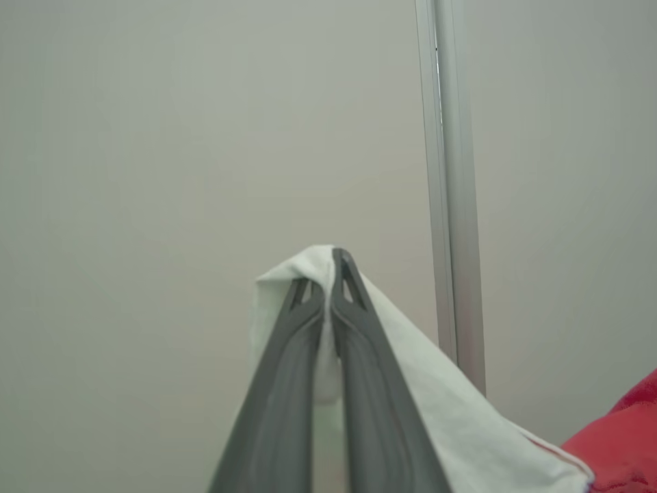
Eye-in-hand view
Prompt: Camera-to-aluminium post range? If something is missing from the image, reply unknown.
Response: 47.1 cm

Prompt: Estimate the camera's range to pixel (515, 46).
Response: 46.2 cm

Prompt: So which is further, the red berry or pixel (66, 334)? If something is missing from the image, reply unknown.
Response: unknown

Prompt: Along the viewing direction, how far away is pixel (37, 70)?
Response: 35.5 cm

